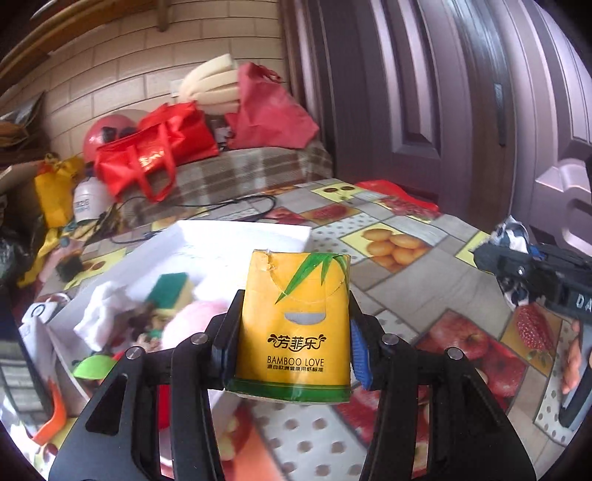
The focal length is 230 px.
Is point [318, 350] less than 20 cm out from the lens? Yep.
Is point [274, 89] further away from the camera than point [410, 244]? Yep.
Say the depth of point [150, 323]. 17.7 cm.
